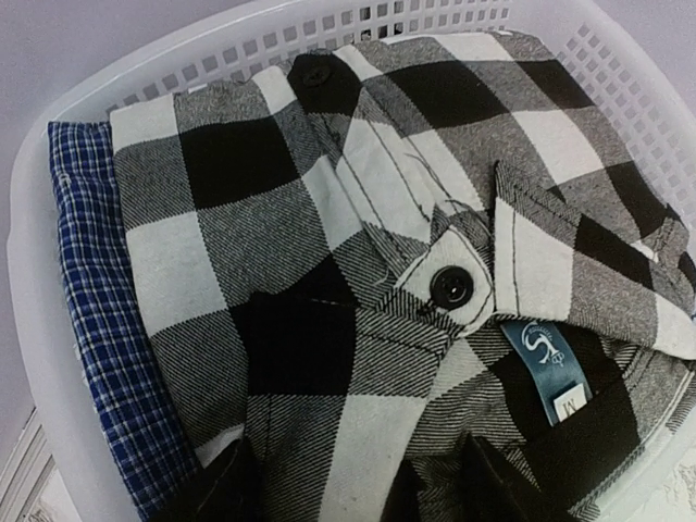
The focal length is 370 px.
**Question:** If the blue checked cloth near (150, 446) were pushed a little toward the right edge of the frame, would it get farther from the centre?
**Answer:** no

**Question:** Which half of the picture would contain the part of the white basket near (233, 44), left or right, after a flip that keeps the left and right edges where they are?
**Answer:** left

